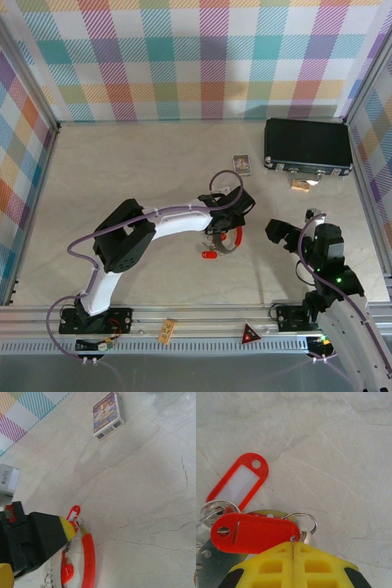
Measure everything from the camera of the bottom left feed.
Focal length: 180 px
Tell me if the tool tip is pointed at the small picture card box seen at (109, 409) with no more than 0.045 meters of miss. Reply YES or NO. NO
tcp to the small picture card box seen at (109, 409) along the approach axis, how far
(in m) 0.301 meters
